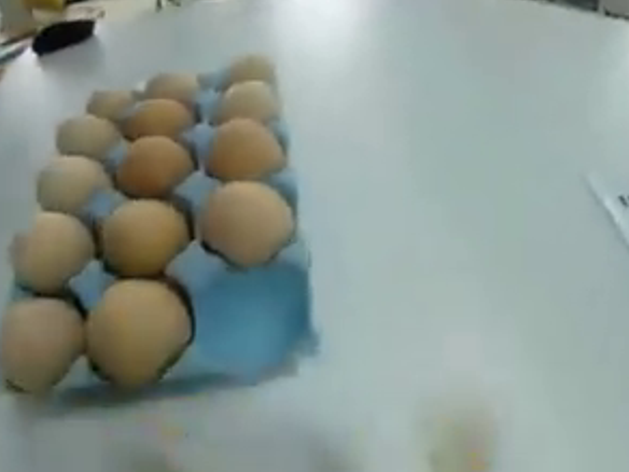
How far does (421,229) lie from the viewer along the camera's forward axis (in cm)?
24.3

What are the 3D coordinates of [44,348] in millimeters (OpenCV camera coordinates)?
(-105, 39, 149)

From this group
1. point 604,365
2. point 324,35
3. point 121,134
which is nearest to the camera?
point 604,365

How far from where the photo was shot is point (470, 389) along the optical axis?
0.147 meters

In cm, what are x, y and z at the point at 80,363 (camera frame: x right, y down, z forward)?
(-9.3, 4.7, 15.7)

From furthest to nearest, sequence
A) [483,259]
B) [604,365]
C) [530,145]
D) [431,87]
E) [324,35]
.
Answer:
[324,35]
[431,87]
[530,145]
[483,259]
[604,365]

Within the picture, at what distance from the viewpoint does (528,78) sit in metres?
0.385

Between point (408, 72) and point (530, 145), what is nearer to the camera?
point (530, 145)

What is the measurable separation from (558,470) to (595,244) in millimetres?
161

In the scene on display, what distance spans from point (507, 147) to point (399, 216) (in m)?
0.116

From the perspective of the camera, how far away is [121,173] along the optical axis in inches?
8.52

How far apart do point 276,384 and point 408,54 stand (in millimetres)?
358

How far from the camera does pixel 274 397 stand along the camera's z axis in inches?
5.81

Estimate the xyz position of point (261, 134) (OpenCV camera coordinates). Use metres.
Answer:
(-0.026, -0.051, 0.224)

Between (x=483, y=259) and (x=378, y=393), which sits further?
(x=483, y=259)

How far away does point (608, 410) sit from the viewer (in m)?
0.165

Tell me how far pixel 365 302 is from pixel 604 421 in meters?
0.128

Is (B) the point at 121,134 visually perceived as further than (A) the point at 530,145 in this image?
No

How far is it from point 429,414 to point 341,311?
7.4 cm

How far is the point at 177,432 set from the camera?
5.48 inches

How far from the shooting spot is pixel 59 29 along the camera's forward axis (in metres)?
0.512

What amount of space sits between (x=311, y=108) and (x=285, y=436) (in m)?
0.253

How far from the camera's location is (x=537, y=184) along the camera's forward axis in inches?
10.72
